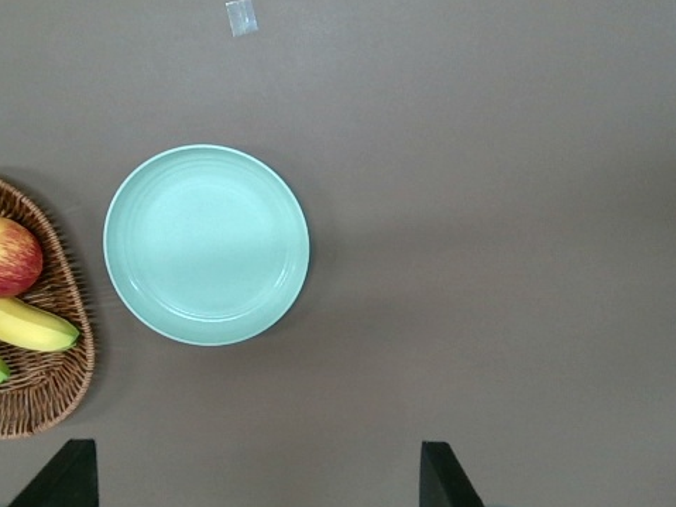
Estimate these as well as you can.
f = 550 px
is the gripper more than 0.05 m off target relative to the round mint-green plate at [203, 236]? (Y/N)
Y.
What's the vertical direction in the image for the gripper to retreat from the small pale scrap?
Down.
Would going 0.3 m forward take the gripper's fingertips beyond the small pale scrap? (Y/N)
N.
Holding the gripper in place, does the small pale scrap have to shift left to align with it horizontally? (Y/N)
N.
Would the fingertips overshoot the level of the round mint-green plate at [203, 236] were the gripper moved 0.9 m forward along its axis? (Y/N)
Y.
